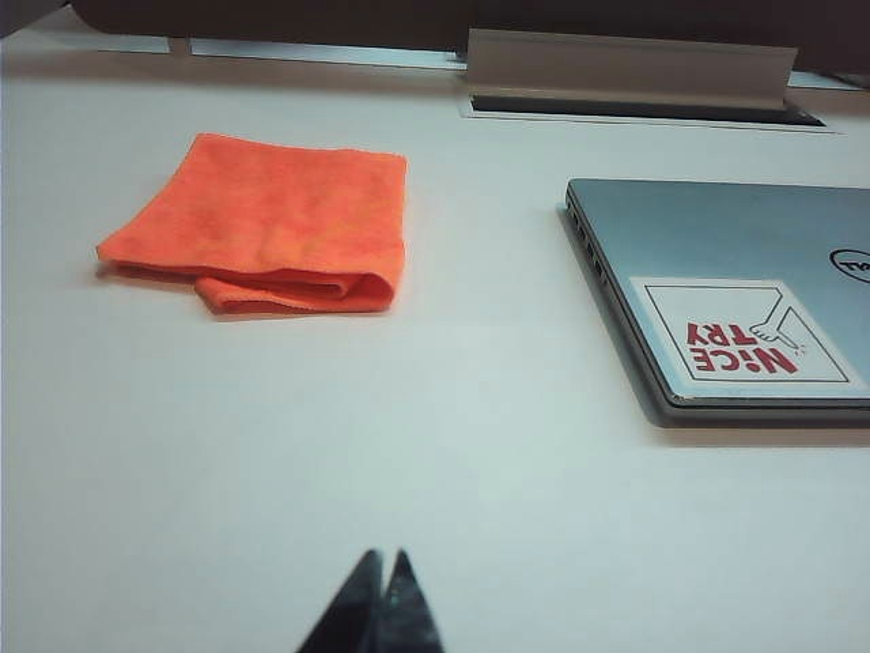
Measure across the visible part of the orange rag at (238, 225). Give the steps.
Physical size ≈ 16.5 cm
Edge pixels: (135, 214), (403, 244)
Size in the image = √((403 - 135)² + (244 - 214)²) = 270 px
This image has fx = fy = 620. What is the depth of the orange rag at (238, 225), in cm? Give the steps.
Distance = focal length × physical size / size in the image = 620 × 16.5 / 270 = 37.9 cm
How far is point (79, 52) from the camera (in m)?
0.679
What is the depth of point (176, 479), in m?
0.248
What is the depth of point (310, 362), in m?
0.307
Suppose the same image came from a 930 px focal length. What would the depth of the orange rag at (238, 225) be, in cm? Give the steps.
Distance = focal length × physical size / size in the image = 930 × 16.5 / 270 = 56.8 cm
